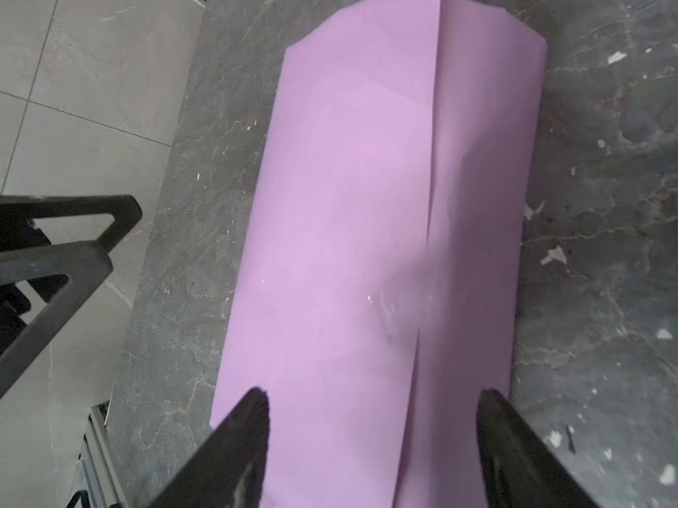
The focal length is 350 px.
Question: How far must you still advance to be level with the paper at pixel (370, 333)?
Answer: 0.031 m.

